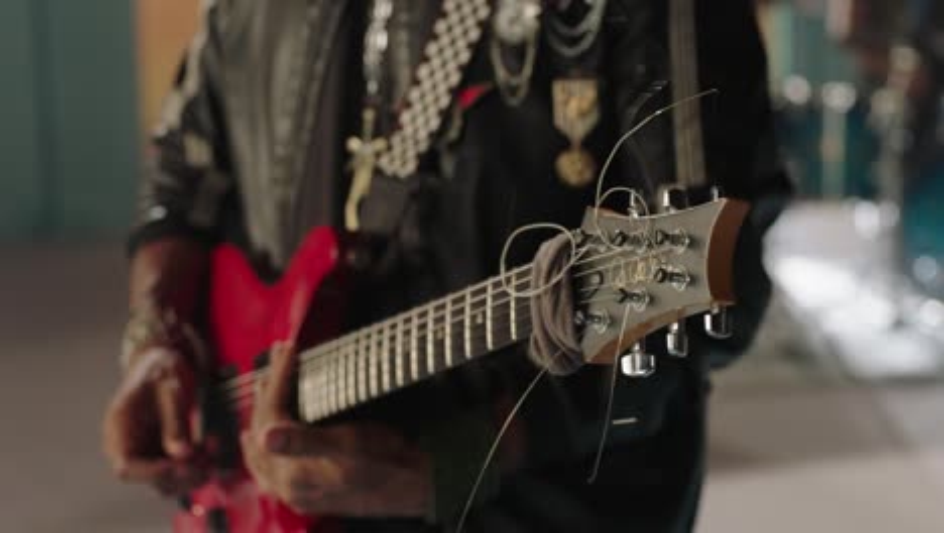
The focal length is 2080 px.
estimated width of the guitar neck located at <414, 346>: 0.05 meters.
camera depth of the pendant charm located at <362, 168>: 1.77 meters.
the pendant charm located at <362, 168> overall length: 0.11 meters.
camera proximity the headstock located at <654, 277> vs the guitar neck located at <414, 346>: The headstock.
